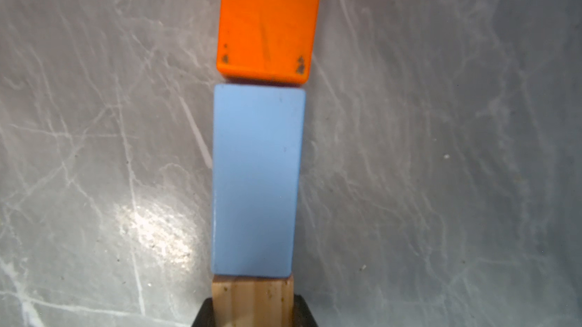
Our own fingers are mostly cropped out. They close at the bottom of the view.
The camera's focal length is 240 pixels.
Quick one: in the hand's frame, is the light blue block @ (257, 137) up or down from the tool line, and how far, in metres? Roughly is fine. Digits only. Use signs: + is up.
+0.06
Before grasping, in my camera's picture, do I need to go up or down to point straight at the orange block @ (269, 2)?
up
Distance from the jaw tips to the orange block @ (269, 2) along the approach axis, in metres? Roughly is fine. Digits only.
0.02
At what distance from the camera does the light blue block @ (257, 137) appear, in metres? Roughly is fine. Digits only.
0.08
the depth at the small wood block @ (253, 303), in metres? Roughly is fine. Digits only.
0.08
